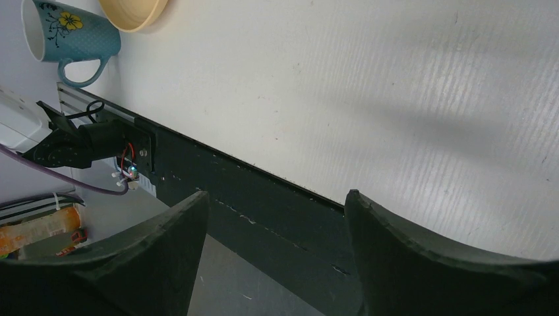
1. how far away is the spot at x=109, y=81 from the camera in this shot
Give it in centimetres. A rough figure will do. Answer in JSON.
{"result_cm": 51}
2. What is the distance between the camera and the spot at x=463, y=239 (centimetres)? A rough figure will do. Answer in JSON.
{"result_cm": 22}
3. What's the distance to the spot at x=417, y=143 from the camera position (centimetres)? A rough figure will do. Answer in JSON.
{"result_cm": 22}
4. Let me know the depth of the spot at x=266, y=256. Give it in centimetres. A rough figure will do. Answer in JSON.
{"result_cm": 36}
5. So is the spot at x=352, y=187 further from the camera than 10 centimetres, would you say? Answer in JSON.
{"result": true}
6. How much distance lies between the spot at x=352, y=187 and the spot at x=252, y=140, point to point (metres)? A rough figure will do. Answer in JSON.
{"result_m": 0.13}
